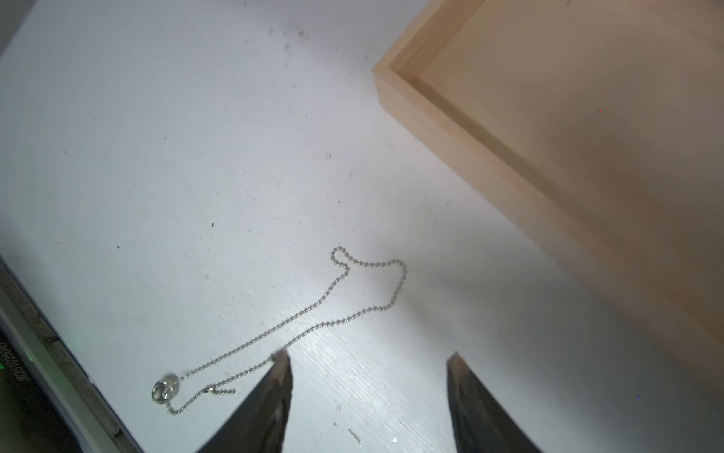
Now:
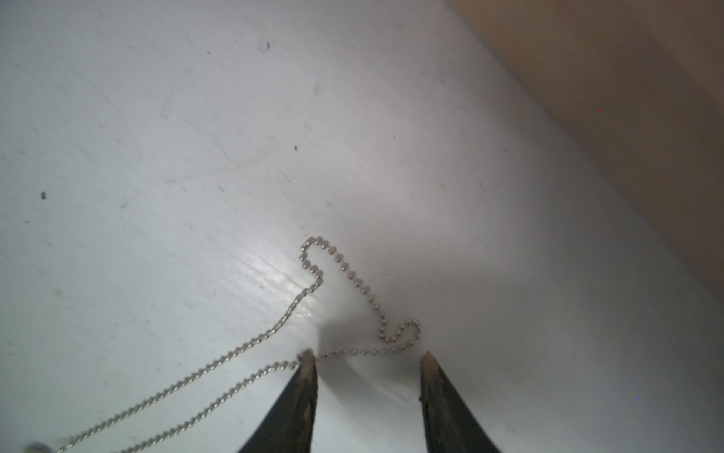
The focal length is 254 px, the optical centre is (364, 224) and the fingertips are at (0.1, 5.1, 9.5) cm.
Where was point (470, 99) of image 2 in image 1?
[428, 178]
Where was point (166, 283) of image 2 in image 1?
[264, 273]
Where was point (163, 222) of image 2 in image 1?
[268, 239]
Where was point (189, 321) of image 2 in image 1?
[272, 296]
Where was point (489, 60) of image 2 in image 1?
[436, 160]
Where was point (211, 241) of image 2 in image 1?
[290, 249]
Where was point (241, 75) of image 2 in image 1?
[315, 168]
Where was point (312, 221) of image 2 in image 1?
[344, 239]
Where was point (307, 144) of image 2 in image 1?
[345, 200]
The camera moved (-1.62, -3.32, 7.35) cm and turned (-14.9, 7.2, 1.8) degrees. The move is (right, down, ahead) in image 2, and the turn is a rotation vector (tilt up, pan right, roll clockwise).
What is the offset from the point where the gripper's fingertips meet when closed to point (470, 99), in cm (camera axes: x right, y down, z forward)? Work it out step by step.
Match in image 1: (428, 178)
Lens distortion: small
Without the rotation = (428, 178) rotated by (14.9, -7.2, -1.8) degrees = (396, 105)
Parallax in x = 396 - 470 = -74 px
Pixels from centre = 396 - 364 = 32 px
Depth = (focal length × move right - pixels from centre × move ahead) / parallax = (254 × (-1.62) - 32 × 7.35) / (-74) = (-411.48 - 235.2) / (-74) = -646.68 / (-74) = 8.7 cm
Right of the camera ≈ 3.6 cm
Down from the camera ≈ -4.0 cm
From the fingertips = (right, down, depth) - fingertips = (3.6, -4.0, 8.7) - (0.1, 5.1, 9.5) = (3.5, -9.1, -0.8) cm
Is that point where the fingertips would close? no
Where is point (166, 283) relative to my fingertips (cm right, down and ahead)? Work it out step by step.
Match in image 1: (264, 273)
Lens distortion: small
Without the rotation = (264, 273) rotated by (14.9, -7.2, -1.8) degrees = (228, 211)
Parallax in y = 211 - 283 = -72 px
Pixels from centre = 211 - 224 = -13 px
Depth = (focal length × move down - pixels from centre × move ahead) / parallax = (254 × (-3.32) - (-13) × 7.35) / (-72) = (-843.28 - (-95.55)) / (-72) = -747.73 / (-72) = 10.4 cm
Right of the camera ≈ -8.1 cm
Down from the camera ≈ 2.2 cm
From the fingertips = (right, down, depth) - fingertips = (-8.1, 2.2, 10.4) - (0.1, 5.1, 9.5) = (-8.2, -2.9, 0.9) cm
Is that point where the fingertips would close? no
